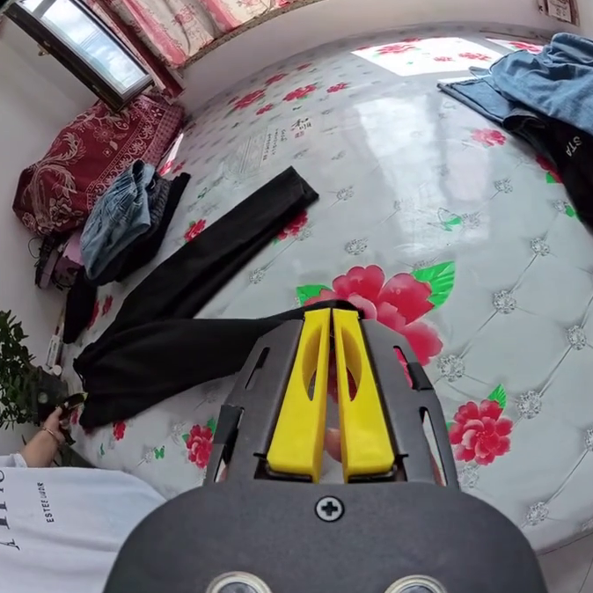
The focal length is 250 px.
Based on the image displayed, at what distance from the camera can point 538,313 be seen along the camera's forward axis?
0.219 m

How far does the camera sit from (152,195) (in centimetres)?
62.8

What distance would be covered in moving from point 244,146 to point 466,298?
814mm

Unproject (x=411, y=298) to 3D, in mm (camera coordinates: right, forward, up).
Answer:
(154, 310, -1)

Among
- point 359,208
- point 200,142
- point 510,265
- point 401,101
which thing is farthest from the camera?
point 200,142

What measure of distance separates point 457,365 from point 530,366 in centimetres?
9.8

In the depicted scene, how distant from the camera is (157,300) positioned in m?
0.522

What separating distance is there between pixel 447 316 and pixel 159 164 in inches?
59.85

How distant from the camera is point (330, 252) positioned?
406 mm

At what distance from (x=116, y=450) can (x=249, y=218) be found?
665 mm

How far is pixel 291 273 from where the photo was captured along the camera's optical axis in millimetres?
425

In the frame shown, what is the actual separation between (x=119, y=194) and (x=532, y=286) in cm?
88.5

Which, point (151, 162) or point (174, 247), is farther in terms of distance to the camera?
point (151, 162)

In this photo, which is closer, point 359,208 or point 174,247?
point 359,208

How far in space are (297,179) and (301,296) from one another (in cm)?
27.6

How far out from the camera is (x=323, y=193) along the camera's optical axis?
0.478 metres

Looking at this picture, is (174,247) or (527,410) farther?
(174,247)

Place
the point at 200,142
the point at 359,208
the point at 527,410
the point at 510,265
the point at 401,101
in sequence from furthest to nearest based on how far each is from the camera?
1. the point at 200,142
2. the point at 401,101
3. the point at 359,208
4. the point at 510,265
5. the point at 527,410

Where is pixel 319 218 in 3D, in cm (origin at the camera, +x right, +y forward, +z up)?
(4.2, 45.1, 14.6)

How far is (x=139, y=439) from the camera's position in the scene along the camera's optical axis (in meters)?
0.446

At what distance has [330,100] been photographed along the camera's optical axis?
67.5 cm

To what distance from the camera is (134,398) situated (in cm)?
46.7

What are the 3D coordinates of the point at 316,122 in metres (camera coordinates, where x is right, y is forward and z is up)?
(0.047, 0.633, 0.513)
